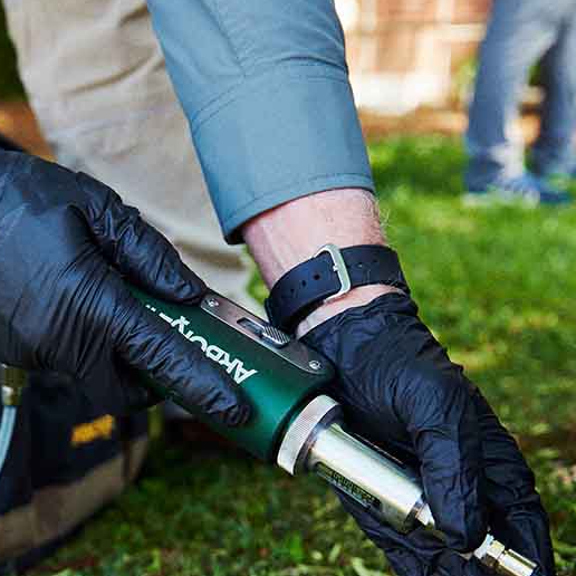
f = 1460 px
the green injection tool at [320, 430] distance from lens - 28.8 in
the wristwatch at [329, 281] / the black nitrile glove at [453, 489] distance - 5.2 in
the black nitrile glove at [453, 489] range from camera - 27.4 in
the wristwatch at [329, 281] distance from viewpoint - 29.8 in
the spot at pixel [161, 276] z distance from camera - 29.6 in
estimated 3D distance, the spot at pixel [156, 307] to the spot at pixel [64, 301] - 1.9 in
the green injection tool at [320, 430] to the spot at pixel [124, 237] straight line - 5.6 in
